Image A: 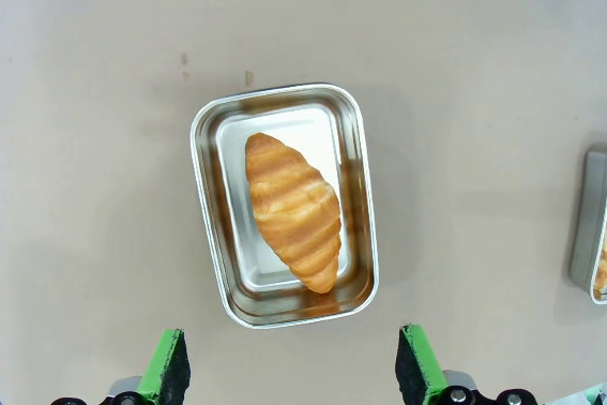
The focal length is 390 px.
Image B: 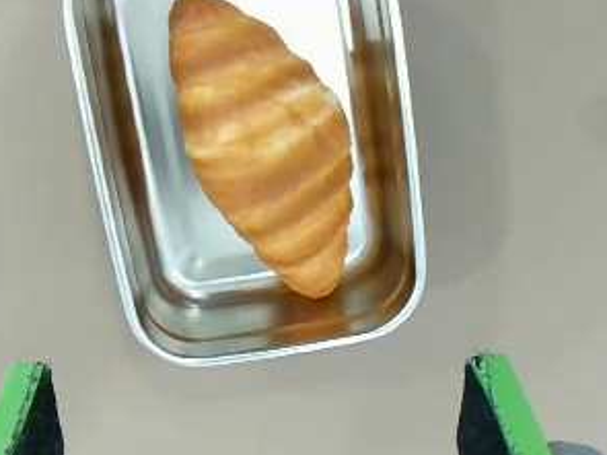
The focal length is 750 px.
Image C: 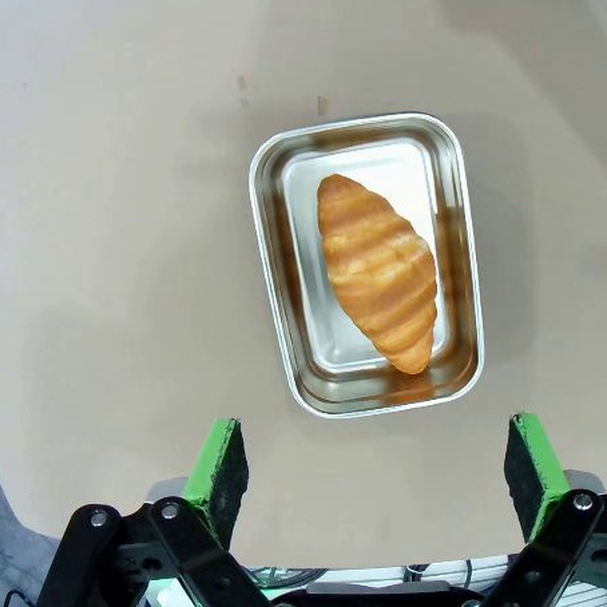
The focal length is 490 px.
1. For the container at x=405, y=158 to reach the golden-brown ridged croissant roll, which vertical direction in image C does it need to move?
Down
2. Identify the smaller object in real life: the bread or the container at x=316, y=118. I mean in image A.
The bread
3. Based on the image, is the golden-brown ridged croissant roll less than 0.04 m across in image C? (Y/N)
N
